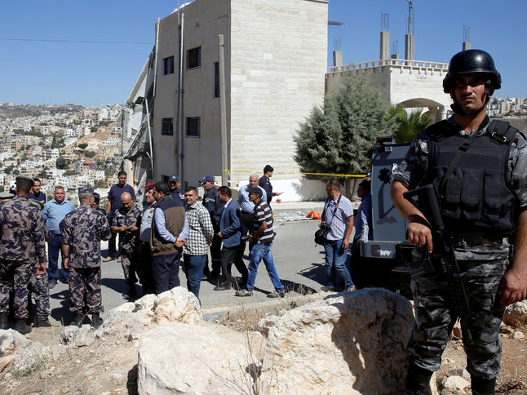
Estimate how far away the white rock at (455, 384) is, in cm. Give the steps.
Opposite edges: (441, 383), (470, 383)
Physical span ≈ 20.7 cm
Span in pixels = 470 − 441 = 29 px
Focal length ≈ 520 px
Distance from the camera = focal length × physical span / span in pixels = 520 × 20.7 / 29 = 371.2 cm
